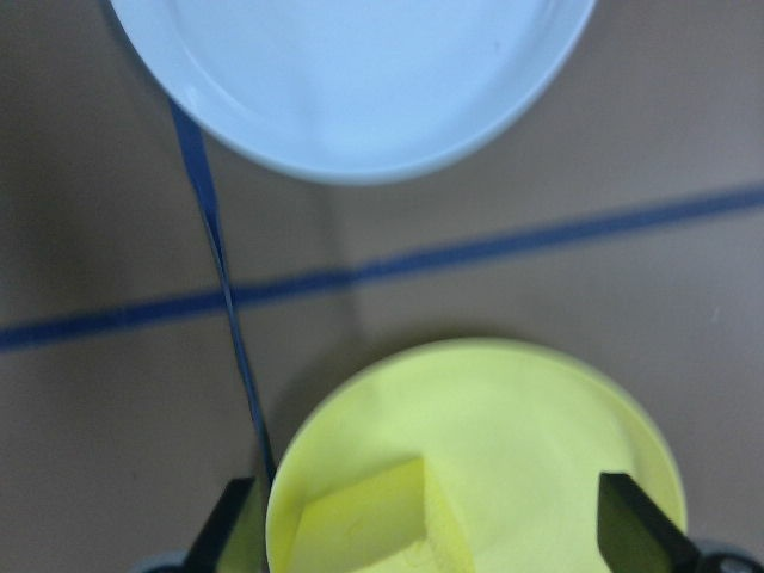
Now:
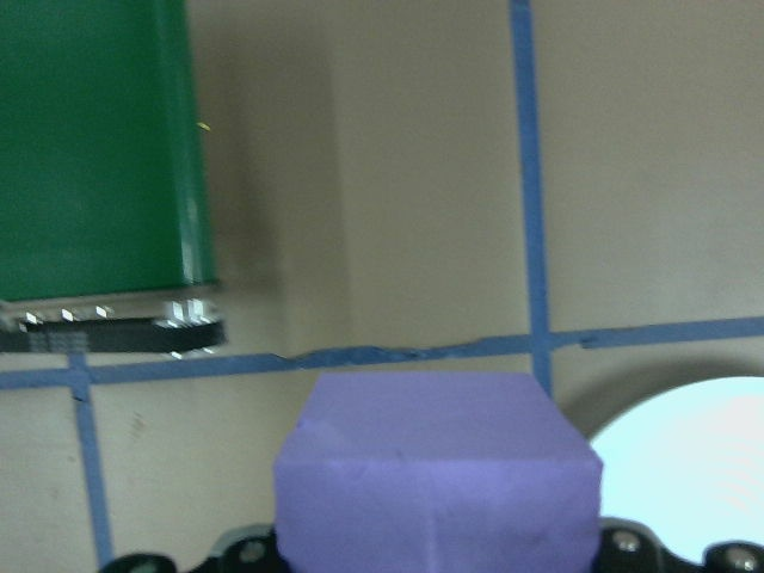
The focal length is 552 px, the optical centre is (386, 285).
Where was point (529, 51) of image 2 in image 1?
out of view
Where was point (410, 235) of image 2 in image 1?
out of view
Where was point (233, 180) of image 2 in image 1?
out of view
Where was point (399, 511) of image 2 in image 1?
out of view
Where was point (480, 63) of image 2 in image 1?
out of view
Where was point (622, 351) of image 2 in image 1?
out of view
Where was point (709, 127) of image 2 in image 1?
out of view
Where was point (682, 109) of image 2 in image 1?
out of view
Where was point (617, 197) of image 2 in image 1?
out of view
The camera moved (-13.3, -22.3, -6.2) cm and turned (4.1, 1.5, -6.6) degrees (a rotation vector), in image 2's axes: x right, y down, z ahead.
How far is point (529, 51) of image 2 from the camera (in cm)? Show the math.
Same point in image 1: out of view, so can't triangulate
Depth ≈ 29.1 cm
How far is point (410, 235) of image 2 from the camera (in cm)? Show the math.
Same point in image 1: out of view, so can't triangulate
Depth ≈ 30.3 cm
